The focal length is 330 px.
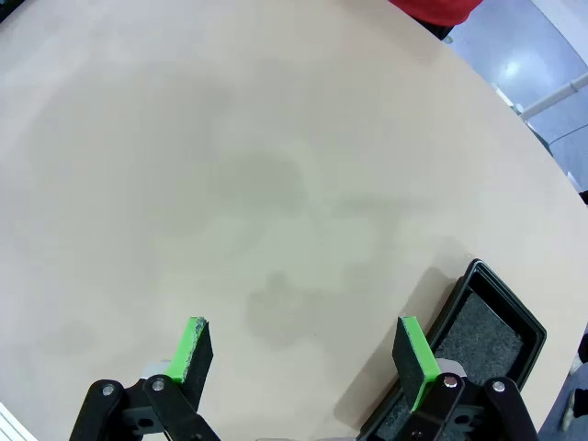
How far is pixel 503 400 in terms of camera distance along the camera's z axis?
0.253ft

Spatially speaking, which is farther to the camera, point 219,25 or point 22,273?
point 219,25

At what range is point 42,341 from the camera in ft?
0.692

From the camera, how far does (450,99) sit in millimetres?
312

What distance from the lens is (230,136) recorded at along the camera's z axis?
0.265 meters

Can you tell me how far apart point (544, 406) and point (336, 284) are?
0.325 meters

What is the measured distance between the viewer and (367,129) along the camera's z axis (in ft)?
0.941

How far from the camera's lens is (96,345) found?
0.724ft

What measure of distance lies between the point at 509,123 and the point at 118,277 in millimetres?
440

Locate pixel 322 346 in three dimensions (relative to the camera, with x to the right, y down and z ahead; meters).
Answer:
(0.022, 0.095, 0.251)

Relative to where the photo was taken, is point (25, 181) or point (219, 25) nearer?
point (25, 181)

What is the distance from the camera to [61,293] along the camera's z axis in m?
0.221

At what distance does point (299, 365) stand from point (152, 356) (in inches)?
4.58

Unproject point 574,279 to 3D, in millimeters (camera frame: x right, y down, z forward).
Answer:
(359, 67, 311)

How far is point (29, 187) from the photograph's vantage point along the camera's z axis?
227 mm

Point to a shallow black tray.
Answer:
(477, 348)

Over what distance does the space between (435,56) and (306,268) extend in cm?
28.0

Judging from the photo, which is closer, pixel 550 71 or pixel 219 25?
pixel 219 25
